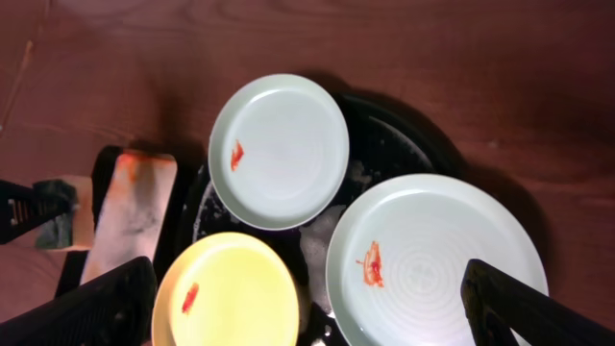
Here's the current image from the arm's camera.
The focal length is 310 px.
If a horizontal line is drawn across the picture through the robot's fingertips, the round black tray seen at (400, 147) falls above it.
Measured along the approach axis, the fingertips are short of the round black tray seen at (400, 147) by 24.7 cm.
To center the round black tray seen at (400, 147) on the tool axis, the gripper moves 10.2 cm to the right and 4.5 cm down.
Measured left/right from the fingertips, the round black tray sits 10.2 cm to the right.
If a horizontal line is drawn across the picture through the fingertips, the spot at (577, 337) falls below it.
